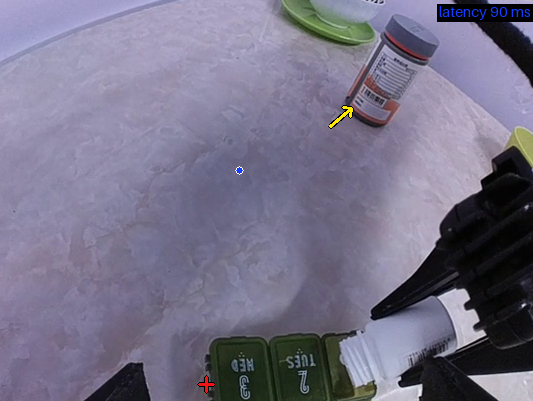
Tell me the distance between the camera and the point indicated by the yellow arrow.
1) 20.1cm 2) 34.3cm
2
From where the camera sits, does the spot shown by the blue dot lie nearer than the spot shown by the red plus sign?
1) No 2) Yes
1
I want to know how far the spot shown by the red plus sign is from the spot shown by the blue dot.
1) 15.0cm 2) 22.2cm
1
